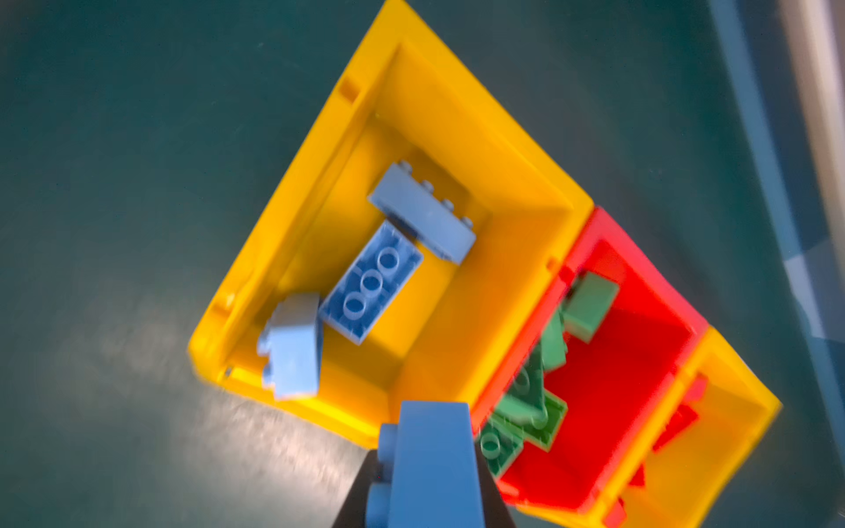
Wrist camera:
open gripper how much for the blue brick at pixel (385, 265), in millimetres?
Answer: The blue brick at pixel (385, 265): about 31 millimetres.
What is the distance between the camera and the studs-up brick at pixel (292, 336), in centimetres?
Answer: It's 13.3 centimetres away.
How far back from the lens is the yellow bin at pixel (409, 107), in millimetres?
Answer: The depth is 155 millimetres.
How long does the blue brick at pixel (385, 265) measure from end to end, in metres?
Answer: Approximately 0.065 metres.
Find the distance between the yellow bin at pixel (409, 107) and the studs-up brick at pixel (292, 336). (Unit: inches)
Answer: It's about 4.8 inches.
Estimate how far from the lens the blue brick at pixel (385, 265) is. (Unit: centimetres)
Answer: It's about 17.7 centimetres away.
